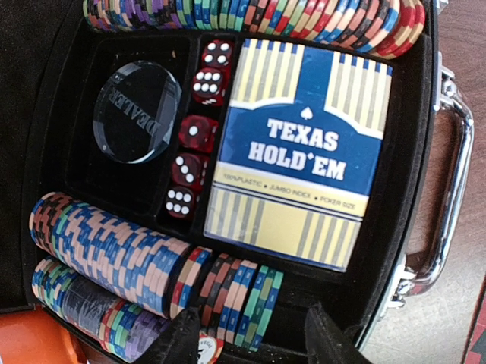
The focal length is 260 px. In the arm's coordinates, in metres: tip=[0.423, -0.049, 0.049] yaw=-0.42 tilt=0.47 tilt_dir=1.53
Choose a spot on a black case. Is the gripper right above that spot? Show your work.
Black case: pixel (64, 161)
Where the gripper would land: (252, 319)
Error right in the image ~ -0.121 m
Error up in the image ~ 0.071 m
Image right, in the arm's axes = (cos(yaw), sin(yaw)) = (cos(-0.42), sin(-0.42)) = (0.913, -0.408)
Image up, in the arm's axes = (-sin(yaw), cos(yaw)) = (0.408, 0.913)
Move = error right * image right + error up * image up = -0.121 * (0.913, -0.408) + 0.071 * (0.408, 0.913) = (-0.082, 0.114) m
New position = tip + move = (0.423, -0.049) + (-0.082, 0.114) = (0.341, 0.065) m
Distance to move = sqrt((-0.082)**2 + 0.114**2) = 0.140 m
Lined up (within 0.02 m)? 0.140 >= 0.02, so no
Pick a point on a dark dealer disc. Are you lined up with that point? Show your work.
Dark dealer disc: pixel (137, 102)
Where the gripper would land: (252, 319)
Error right in the image ~ -0.070 m
Error up in the image ~ 0.102 m
Image right, in the arm's axes = (cos(yaw), sin(yaw)) = (cos(-0.42), sin(-0.42)) = (0.913, -0.408)
Image up, in the arm's axes = (-sin(yaw), cos(yaw)) = (0.408, 0.913)
Move = error right * image right + error up * image up = -0.070 * (0.913, -0.408) + 0.102 * (0.408, 0.913) = (-0.022, 0.122) m
New position = tip + move = (0.423, -0.049) + (-0.022, 0.122) = (0.401, 0.073) m
Distance to move = sqrt((-0.022)**2 + 0.122**2) = 0.124 m
Lined up (within 0.02 m)? 0.124 >= 0.02, so no
